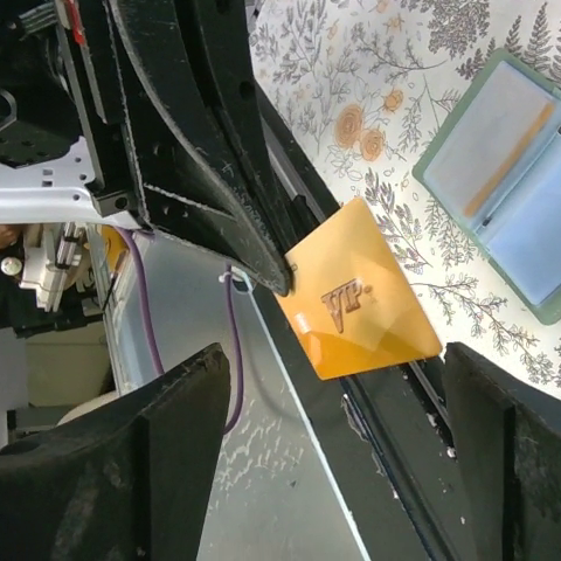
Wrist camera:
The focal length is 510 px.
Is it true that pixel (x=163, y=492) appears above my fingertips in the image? no
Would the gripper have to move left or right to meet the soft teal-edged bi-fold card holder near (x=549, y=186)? right
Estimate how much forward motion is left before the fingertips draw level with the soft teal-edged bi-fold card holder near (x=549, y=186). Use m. 0.149 m
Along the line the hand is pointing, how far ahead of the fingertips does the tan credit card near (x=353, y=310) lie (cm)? 2.5 cm
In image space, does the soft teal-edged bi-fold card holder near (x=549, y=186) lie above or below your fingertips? above
